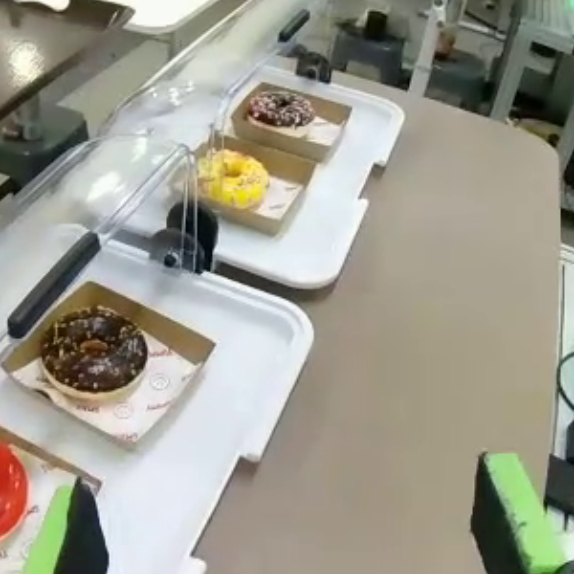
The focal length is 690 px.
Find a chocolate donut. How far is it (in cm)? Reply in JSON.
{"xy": [94, 351], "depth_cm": 58.2}
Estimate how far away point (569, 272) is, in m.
1.041
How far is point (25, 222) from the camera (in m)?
0.470
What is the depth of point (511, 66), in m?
2.119
